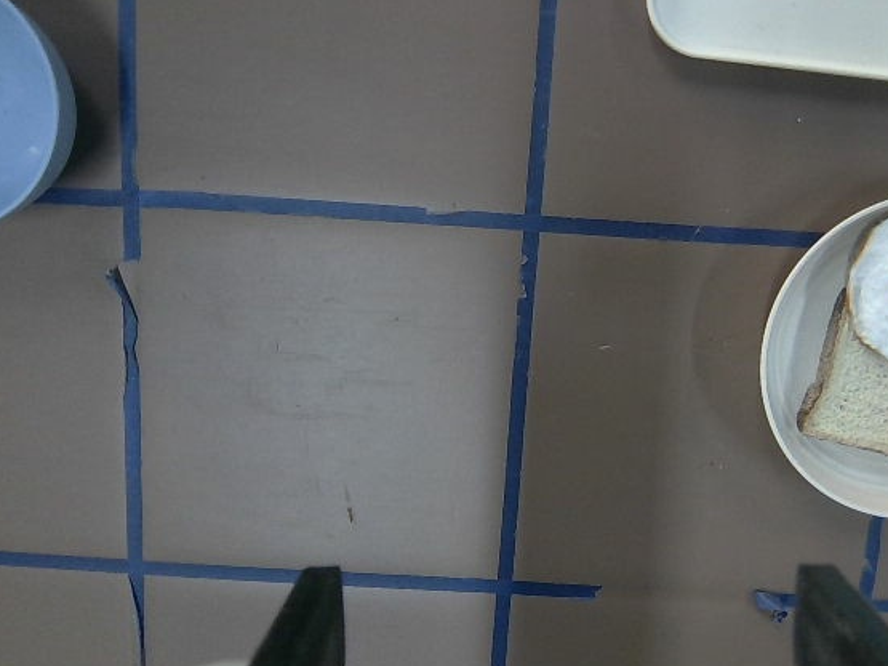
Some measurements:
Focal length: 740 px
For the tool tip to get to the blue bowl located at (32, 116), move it 29 centimetres to the left, 14 centimetres up and 28 centimetres forward.
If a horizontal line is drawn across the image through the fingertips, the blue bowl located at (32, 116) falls above it.
